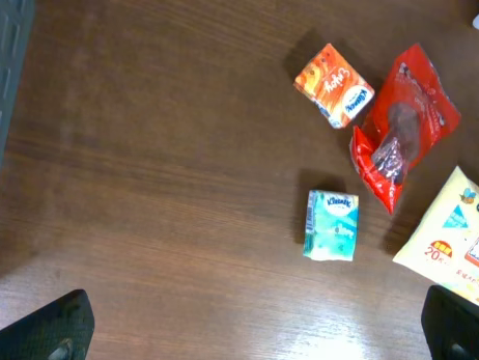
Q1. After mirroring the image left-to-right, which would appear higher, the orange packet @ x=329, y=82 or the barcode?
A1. the orange packet

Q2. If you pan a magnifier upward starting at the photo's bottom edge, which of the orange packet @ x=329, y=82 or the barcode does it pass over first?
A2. the barcode

